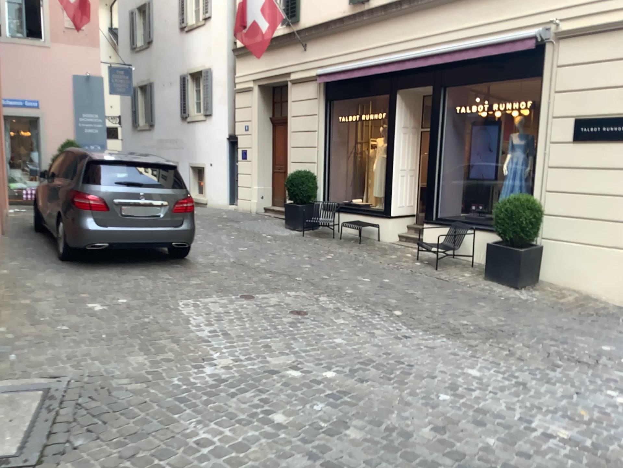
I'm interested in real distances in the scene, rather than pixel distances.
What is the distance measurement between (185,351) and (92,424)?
47.7 inches

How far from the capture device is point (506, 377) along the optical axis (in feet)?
12.7

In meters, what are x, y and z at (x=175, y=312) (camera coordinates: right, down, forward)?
(-1.24, 0.73, 4.86)

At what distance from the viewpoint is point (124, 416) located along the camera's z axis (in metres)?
2.74

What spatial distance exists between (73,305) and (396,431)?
335 cm

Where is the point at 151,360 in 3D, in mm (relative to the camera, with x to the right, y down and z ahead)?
(-1081, 879, 3578)

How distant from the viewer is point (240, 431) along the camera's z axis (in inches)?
105

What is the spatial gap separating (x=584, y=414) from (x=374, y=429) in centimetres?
150

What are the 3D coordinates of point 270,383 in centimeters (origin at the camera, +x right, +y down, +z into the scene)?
(-24, 97, 336)

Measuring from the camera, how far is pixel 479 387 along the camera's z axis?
11.8ft

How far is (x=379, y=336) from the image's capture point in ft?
15.2

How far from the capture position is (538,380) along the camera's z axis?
3.89 m

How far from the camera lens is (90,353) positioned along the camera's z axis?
143 inches

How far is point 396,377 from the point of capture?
3.65 metres

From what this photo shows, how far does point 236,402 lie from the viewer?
302cm
